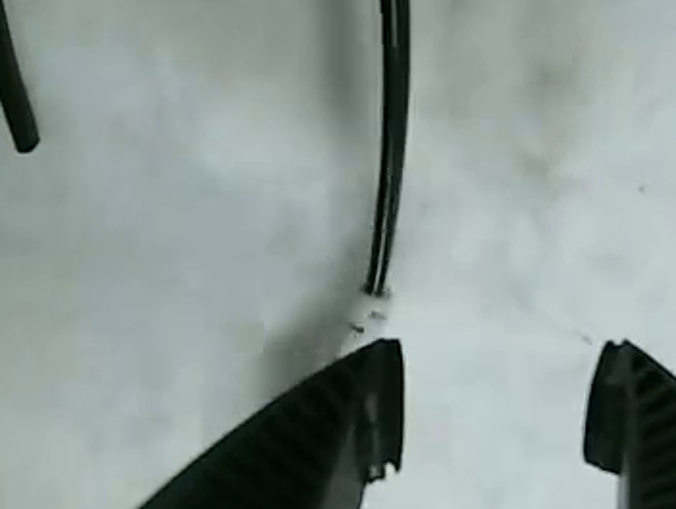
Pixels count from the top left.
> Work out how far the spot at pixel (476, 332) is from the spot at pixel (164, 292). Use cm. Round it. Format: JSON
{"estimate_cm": 6}
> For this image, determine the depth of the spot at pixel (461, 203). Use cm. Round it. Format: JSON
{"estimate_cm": 15}
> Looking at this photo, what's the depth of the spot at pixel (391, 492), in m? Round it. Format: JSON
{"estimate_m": 0.17}
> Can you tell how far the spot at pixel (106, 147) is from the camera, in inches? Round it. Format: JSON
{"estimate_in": 6}
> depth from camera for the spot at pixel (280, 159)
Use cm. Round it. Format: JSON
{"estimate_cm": 15}
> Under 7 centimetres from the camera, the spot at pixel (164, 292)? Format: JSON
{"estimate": false}
